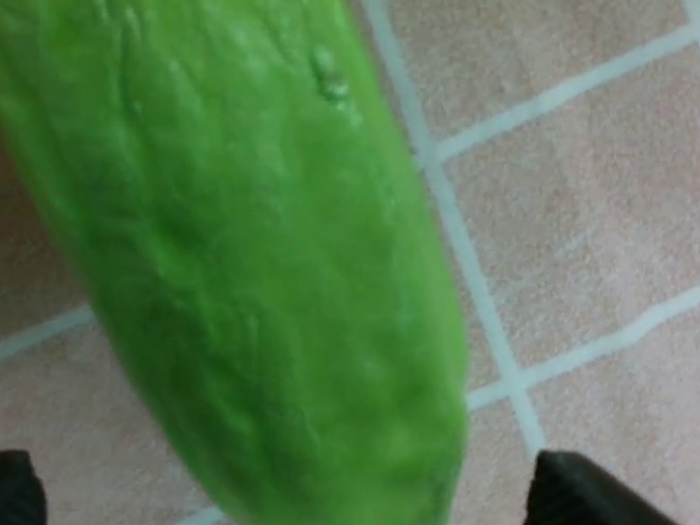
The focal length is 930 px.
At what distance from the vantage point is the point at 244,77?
4.45 inches

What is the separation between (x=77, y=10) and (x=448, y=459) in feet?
0.256

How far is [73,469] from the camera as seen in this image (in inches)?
6.17

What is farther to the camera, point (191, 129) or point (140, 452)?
point (140, 452)

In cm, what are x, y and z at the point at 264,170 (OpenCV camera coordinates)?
(-1.1, -1.1, 11.5)

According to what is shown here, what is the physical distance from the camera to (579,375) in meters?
0.170

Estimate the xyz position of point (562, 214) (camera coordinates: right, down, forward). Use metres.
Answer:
(0.036, -0.008, 0.166)

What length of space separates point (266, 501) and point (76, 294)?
2.00 inches

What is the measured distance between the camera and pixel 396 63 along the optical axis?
0.157 m

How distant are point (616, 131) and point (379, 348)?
0.222 ft

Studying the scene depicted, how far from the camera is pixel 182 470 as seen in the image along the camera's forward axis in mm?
160

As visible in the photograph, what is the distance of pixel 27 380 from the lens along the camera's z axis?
0.153 m

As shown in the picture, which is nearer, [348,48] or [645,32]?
[348,48]

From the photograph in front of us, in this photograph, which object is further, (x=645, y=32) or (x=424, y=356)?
(x=645, y=32)

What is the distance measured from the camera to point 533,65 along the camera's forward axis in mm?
161

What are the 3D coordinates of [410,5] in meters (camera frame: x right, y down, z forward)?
(0.010, -0.042, 0.156)

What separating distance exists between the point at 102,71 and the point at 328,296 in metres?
0.040

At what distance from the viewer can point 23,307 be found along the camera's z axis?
152 mm

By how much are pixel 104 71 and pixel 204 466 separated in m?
0.055

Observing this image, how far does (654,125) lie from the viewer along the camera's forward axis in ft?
0.546
